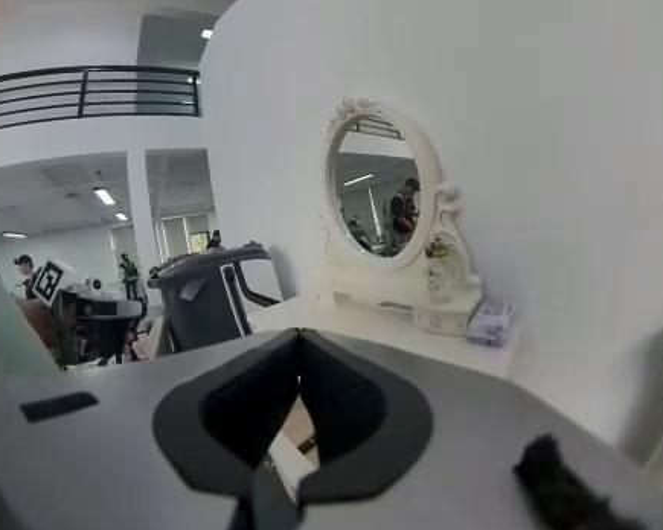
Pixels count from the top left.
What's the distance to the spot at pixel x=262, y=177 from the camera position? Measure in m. I'd say 1.488 metres.
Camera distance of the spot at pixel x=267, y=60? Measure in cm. Looks like 110.4 centimetres.
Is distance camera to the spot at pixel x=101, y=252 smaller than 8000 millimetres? Yes.
